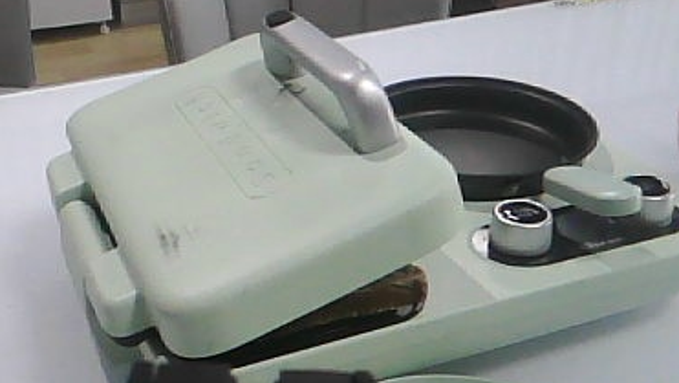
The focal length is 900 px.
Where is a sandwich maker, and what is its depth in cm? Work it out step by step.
Pixel: (266, 222)
Endpoints: (339, 44), (430, 365)
Span in pixels = √((430 - 339)² + (365 - 44)²) = 334 px
Physical span ≈ 17.5 cm
Depth = focal length · physical span / span in pixels = 900 · 17.5 / 334 = 47.2 cm
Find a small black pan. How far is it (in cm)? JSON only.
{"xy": [502, 131], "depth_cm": 65.0}
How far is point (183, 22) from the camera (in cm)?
131.4
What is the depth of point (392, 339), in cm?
45.0
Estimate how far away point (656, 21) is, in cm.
101.9
